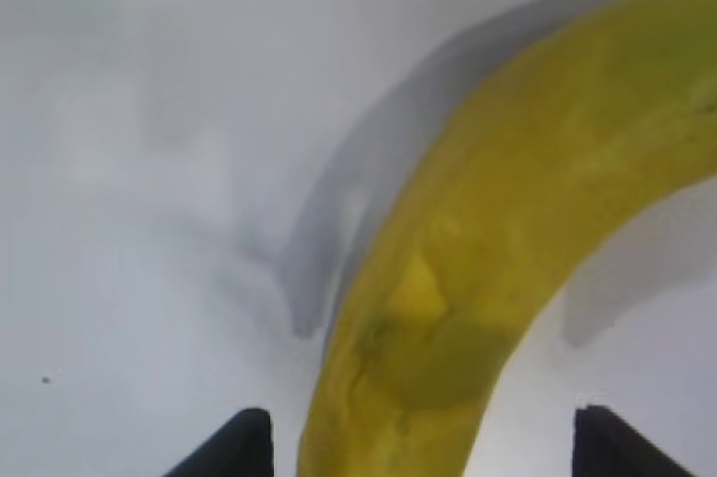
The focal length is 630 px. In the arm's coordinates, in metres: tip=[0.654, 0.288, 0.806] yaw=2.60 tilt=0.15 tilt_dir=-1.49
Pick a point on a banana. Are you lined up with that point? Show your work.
Banana: pixel (435, 333)
Where the gripper would land: (422, 451)
Error right in the image ≈ 0.002 m
Error up in the image ≈ 0.026 m
Image right, in the arm's axes = (cos(yaw), sin(yaw)) = (cos(2.60), sin(2.60)) = (-0.857, 0.516)
Image up, in the arm's axes = (-sin(yaw), cos(yaw)) = (-0.516, -0.857)
Move = error right * image right + error up * image up = 0.002 * (-0.857, 0.516) + 0.026 * (-0.516, -0.857) = (-0.015, -0.021) m
New position = tip + move = (0.654, 0.288) + (-0.015, -0.021) = (0.639, 0.267) m
Distance to move = sqrt((-0.015)^2 + (-0.021)^2) = 0.026 m
Lined up (within 0.02 m)? 0.026 >= 0.02, so no
